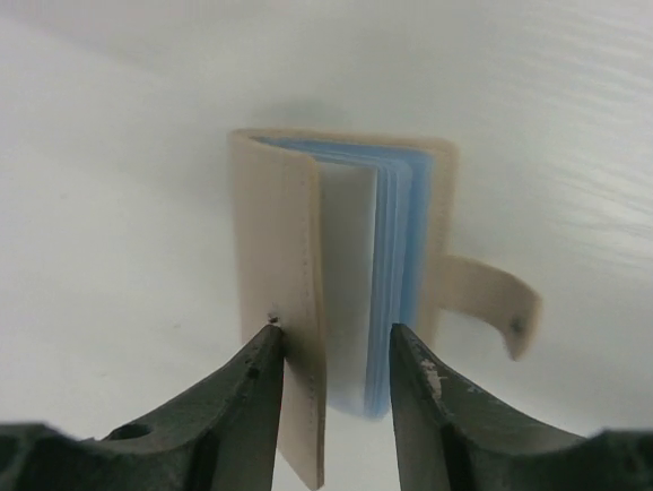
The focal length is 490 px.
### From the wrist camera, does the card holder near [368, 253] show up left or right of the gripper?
right

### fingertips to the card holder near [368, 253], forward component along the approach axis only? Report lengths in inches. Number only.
1.0

